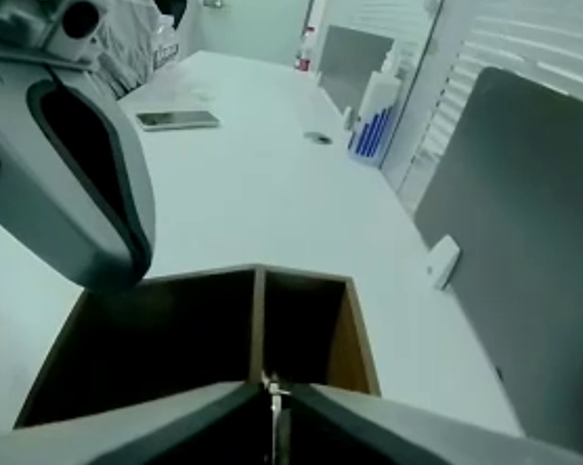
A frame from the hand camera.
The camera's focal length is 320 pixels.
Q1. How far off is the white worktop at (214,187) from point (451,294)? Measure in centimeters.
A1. Close to 34.2 centimeters.

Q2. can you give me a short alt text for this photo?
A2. a robot gripper's view of an open divided box on a long white table, with a phone and bottles further back.

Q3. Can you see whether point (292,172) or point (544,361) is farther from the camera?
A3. Point (292,172) is more distant.

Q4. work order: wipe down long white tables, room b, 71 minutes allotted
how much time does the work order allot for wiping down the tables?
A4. 71 minutes

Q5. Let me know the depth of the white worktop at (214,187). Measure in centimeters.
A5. It's 44.1 centimeters away.

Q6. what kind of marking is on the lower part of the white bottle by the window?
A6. it has slanted blue stripes in a row.

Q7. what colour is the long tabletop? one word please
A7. white

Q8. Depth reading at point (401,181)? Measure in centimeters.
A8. It's about 52.9 centimeters away.

